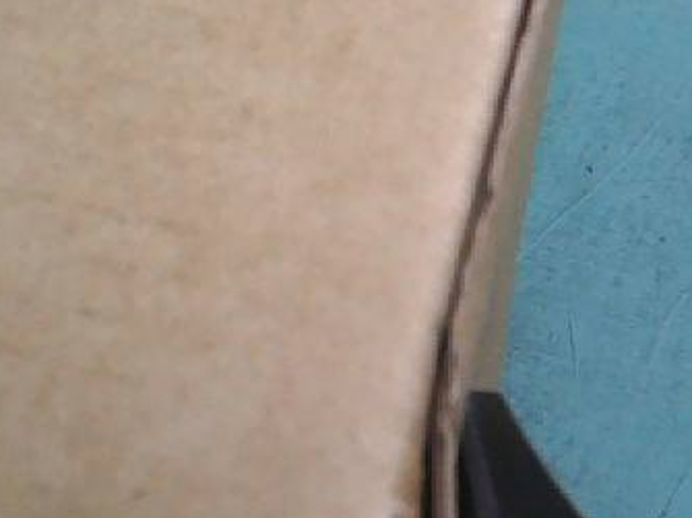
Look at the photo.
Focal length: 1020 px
the point at (581, 263) camera range:
30cm
nearer item, the point at (637, 67) vs the point at (540, 436):
The point at (540, 436)
depth of the point at (546, 316):
30cm
the point at (581, 199) depth (from camera):
31cm
sensor-to-point at (659, 372) distance:
29cm
distance camera to the point at (544, 131):
32cm
